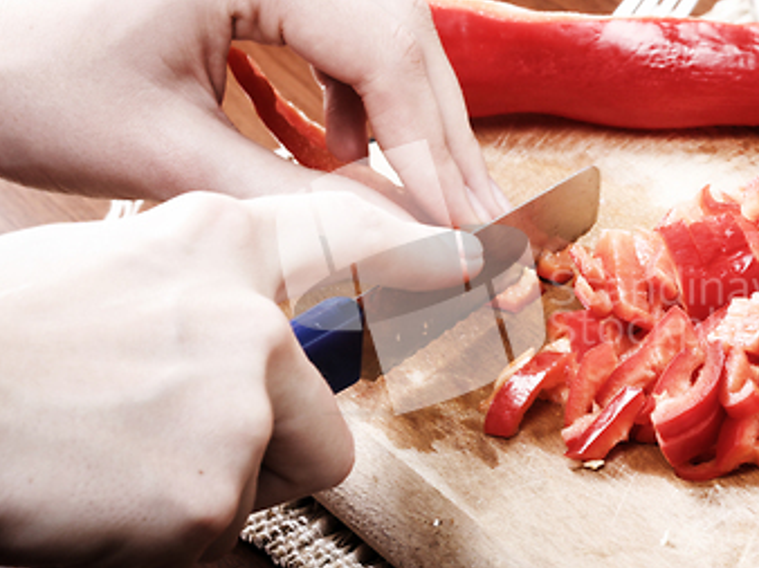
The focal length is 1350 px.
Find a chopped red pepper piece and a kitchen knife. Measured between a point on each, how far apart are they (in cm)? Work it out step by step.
Chopped red pepper piece: pixel (524, 391), depth ≈ 43.7 cm
Kitchen knife: pixel (445, 306), depth ≈ 45.4 cm
Gap in the image plane ≈ 3.8 cm
Depth gap = 45.4 - 43.7 = 1.7 cm
Distance = sqrt(gap in the image plane^2 + depth gap^2) = sqrt(3.8^2 + 1.7^2) = 4.2 cm
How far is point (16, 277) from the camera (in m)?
0.31
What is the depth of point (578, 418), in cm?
43.6
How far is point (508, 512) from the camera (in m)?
0.42
